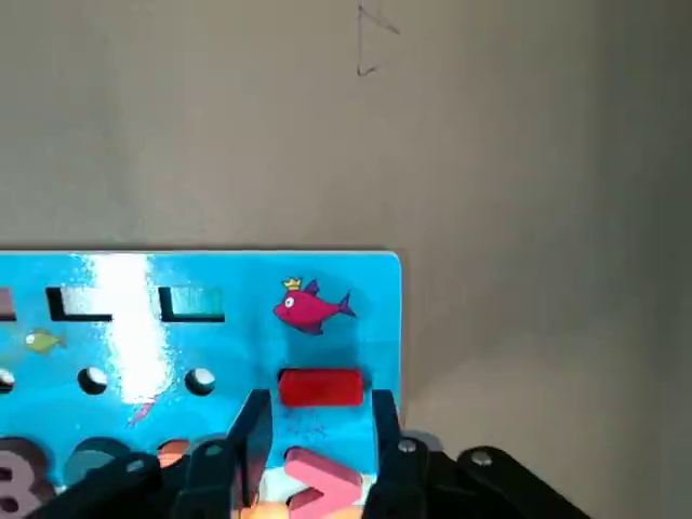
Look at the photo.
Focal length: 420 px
### Where does the blue board seen at (x=214, y=323) sit, left or right, with respect to the gripper?
1: right
2: left
2

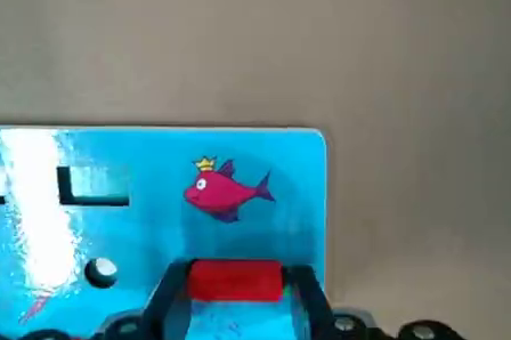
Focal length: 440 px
### Where does the blue board seen at (x=90, y=194) sit, left or right, with respect to the gripper?
1: right
2: left
2

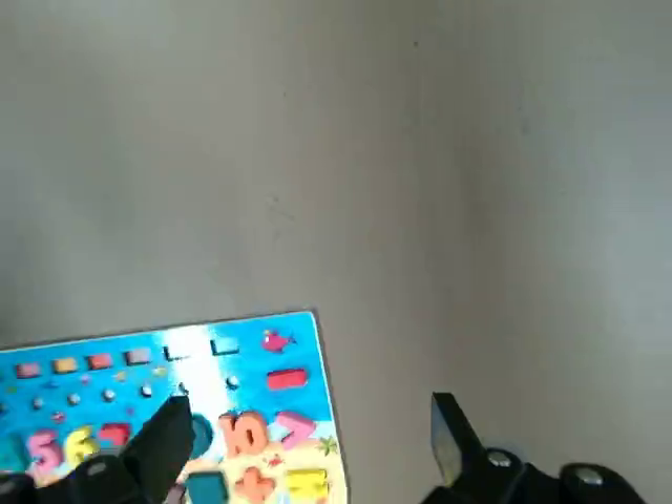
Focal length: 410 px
### Where does the board seen at (x=76, y=398) sit, left or right, with respect to the gripper?
1: left
2: right
1

